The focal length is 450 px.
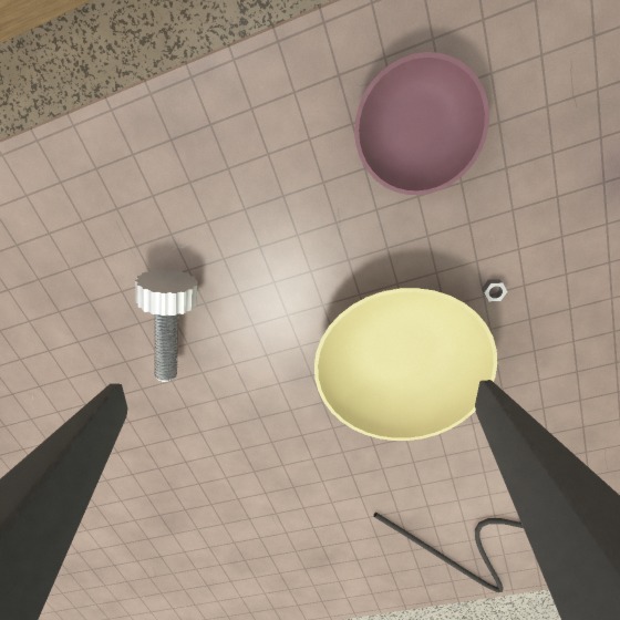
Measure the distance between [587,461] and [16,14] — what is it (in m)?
1.08

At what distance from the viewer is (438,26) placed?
29.7 centimetres

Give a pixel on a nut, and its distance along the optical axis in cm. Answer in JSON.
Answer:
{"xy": [498, 293], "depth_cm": 37.3}

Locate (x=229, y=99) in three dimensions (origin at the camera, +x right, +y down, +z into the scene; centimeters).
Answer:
(-5.8, -15.1, 32.3)

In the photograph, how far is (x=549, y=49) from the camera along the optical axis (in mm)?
299

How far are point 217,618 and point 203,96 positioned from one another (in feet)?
2.07

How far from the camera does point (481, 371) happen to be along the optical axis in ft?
1.25

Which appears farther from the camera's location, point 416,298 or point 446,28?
point 416,298

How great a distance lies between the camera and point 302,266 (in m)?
0.38

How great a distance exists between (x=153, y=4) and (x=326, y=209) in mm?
752

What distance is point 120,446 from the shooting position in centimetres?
47.6

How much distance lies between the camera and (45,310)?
408 mm

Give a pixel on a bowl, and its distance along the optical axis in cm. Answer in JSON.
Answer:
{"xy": [404, 363], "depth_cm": 40.7}

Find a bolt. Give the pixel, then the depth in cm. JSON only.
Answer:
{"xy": [165, 300], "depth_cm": 34.5}

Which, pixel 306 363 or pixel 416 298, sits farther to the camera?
pixel 306 363

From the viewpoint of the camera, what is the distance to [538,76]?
30.7 centimetres

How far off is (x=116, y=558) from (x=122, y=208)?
444mm

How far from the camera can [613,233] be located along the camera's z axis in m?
0.35

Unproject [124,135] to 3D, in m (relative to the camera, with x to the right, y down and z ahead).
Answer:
(-0.139, -0.131, 0.338)

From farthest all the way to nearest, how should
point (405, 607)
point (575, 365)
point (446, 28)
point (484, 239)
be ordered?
1. point (405, 607)
2. point (575, 365)
3. point (484, 239)
4. point (446, 28)
